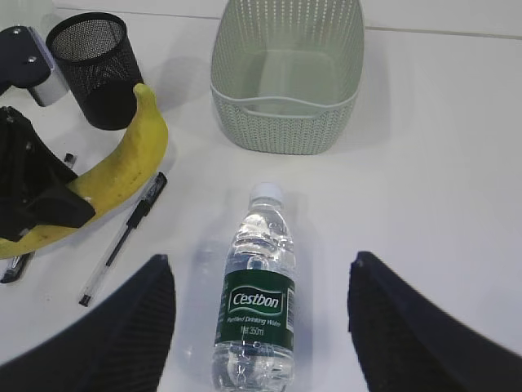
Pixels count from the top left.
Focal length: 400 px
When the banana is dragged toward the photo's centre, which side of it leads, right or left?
right

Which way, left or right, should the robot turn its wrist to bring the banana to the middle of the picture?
left

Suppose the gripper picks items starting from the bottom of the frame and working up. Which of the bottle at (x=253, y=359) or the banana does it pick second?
the banana

